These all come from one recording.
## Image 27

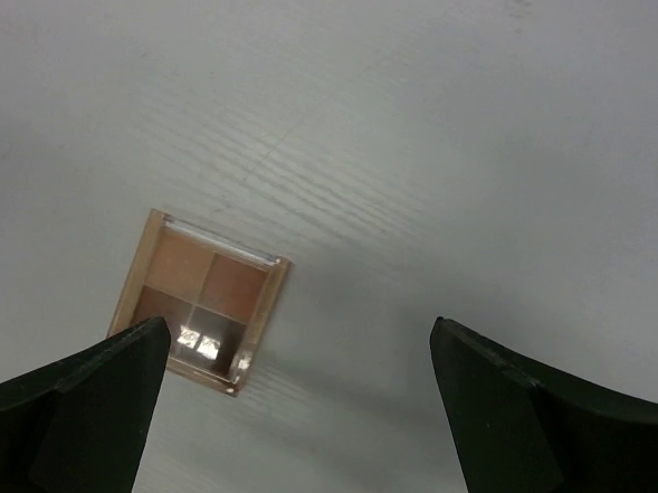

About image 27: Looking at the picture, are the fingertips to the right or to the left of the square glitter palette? right
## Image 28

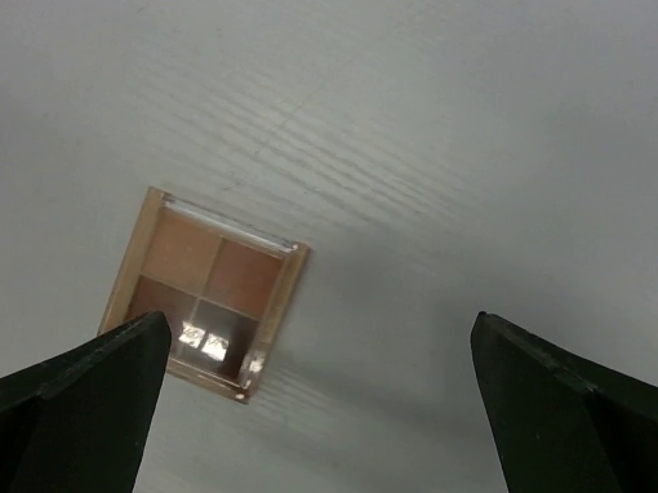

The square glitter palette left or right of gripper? left
